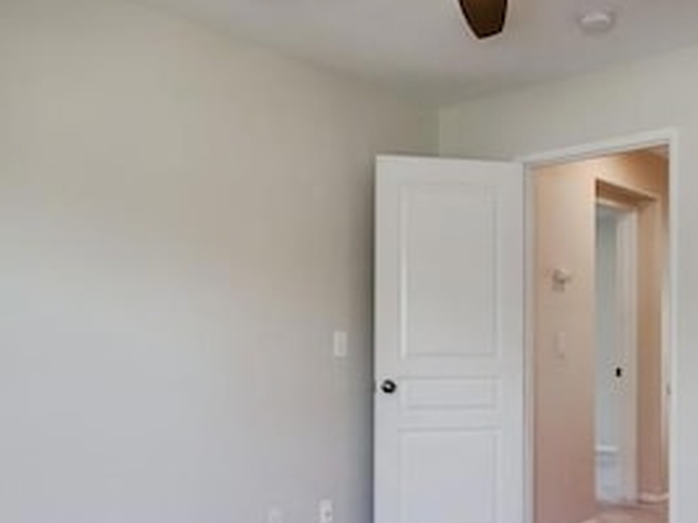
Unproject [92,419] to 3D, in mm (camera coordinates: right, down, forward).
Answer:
(-934, 587, 3020)

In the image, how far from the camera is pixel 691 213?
11.5 feet

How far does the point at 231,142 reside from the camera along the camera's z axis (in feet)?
11.8

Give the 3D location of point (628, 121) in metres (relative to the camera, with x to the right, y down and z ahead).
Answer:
(1.27, -0.62, 3.75)

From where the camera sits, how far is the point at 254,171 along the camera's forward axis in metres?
3.68

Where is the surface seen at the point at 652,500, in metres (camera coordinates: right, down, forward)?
(2.16, 1.70, 5.55)

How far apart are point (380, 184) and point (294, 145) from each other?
1.53 feet

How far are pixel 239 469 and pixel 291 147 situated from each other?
146 cm

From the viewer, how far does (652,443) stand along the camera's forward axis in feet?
18.6

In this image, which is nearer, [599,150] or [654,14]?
[654,14]

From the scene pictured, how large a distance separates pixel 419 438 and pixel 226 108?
175 cm

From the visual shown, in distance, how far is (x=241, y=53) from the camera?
12.0 feet

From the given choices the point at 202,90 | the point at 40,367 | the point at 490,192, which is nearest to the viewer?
the point at 40,367

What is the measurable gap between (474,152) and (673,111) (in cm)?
110

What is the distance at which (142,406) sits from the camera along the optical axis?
3170 mm

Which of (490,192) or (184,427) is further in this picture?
(490,192)

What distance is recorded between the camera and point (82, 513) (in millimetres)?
2954

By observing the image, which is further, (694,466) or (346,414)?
(346,414)

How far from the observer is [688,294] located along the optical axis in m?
3.47

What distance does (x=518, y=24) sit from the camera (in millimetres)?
3372

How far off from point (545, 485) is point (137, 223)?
266 centimetres

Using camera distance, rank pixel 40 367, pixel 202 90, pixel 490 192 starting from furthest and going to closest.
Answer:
1. pixel 490 192
2. pixel 202 90
3. pixel 40 367

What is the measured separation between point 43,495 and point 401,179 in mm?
2161
